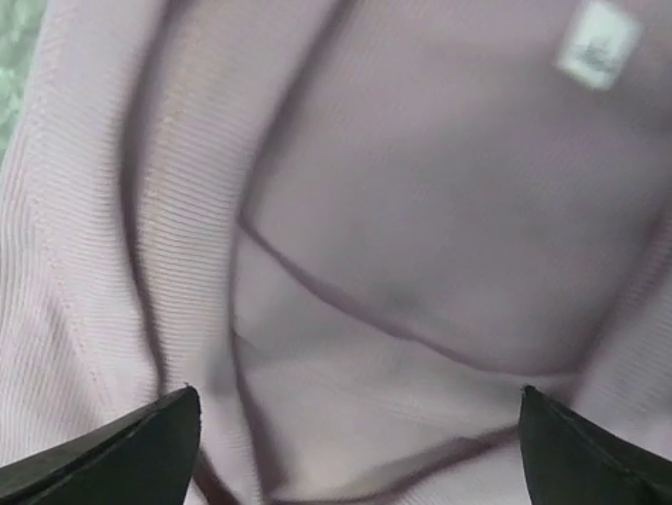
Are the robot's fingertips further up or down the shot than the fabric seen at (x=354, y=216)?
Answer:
down
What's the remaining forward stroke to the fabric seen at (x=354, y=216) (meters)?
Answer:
approx. 0.033 m
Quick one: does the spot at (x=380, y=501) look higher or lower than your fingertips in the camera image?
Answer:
lower
